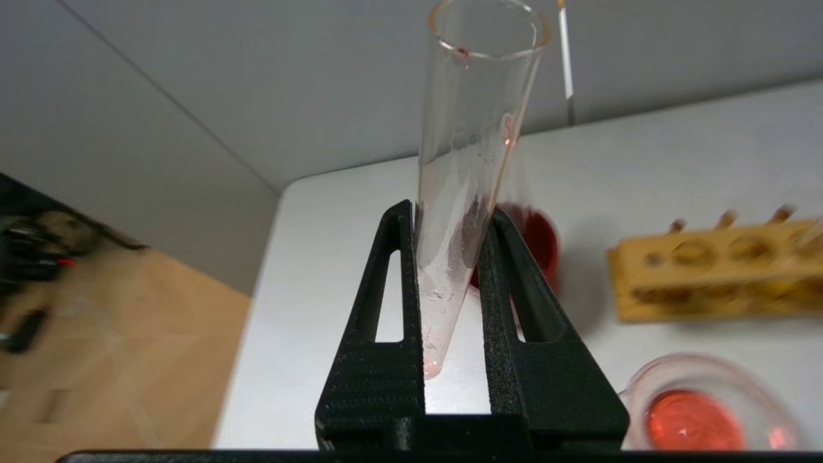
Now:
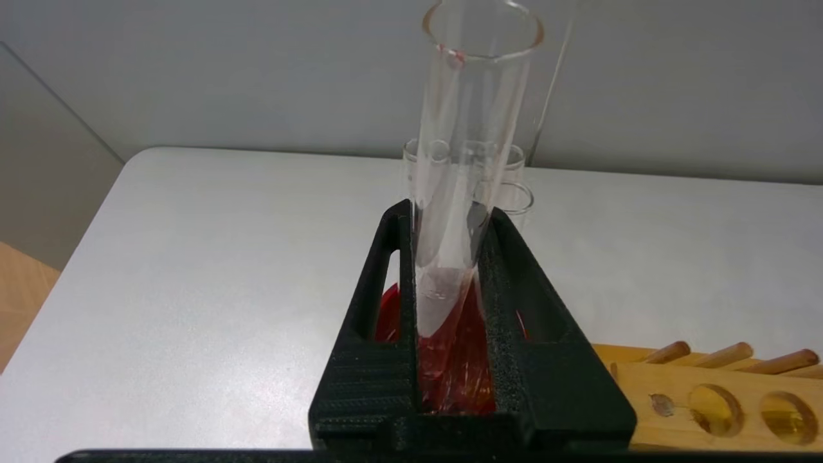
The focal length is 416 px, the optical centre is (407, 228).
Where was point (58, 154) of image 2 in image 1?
[240, 199]
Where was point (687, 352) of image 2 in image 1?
[680, 228]
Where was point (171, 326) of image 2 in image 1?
[332, 291]
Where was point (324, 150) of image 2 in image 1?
[411, 153]
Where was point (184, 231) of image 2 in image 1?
[328, 230]
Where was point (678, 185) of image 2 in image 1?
[708, 107]
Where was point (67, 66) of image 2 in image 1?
[243, 139]
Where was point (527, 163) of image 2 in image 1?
[565, 124]
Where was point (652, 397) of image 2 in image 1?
[646, 255]
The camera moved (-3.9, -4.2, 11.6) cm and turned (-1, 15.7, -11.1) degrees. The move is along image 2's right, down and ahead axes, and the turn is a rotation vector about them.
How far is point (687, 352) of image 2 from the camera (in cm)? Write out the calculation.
In image 1: (680, 228)
Lens distortion: small
Without the rotation = (680, 228) rotated by (1, -15.7, 11.1) degrees = (536, 257)
Shift in x = 536 - 687 = -151 px
Pixels from centre = 536 - 407 = 129 px
Depth = (focal length × move right - pixels from centre × move ahead) / shift = (416 × (-3.9) - 129 × 11.6) / (-151) = (-1622.4 - 1496.4) / (-151) = -3118.8 / (-151) = 20.7 cm
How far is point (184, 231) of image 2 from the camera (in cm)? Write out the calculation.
In image 1: (328, 230)
Lens distortion: small
Without the rotation = (328, 230) rotated by (1, -15.7, 11.1) degrees = (203, 194)
Shift in y = 194 - 231 = -37 px
Pixels from centre = 194 - 228 = -34 px
Depth = (focal length × move down - pixels from centre × move ahead) / shift = (416 × (-4.2) - (-34) × 11.6) / (-37) = (-1747.2 - (-394.4)) / (-37) = -1352.8 / (-37) = 36.6 cm
